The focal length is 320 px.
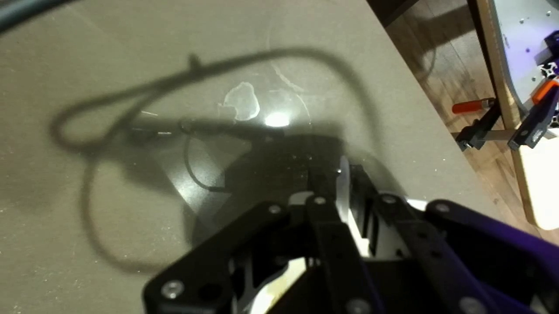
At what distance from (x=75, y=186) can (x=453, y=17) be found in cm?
141.8

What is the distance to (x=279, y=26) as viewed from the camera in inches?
9.14

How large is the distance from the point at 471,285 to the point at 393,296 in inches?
0.72

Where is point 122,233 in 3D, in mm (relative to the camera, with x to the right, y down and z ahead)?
(-113, 54, 228)

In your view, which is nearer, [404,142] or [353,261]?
[353,261]

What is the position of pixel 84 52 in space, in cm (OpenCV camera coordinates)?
(-13.5, -7.2, 21.9)

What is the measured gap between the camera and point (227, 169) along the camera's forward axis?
23.4cm

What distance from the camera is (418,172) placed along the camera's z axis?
24.9 cm

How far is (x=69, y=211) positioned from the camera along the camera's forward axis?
22.3cm

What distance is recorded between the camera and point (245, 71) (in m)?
0.231

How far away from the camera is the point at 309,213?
117 mm

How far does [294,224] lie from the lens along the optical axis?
0.121 metres

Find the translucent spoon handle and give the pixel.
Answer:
(343,185)

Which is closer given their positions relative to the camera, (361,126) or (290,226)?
(290,226)

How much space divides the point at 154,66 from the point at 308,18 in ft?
0.379

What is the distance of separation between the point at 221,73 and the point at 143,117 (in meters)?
0.063

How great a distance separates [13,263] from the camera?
0.221 meters

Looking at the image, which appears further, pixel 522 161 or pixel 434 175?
pixel 522 161
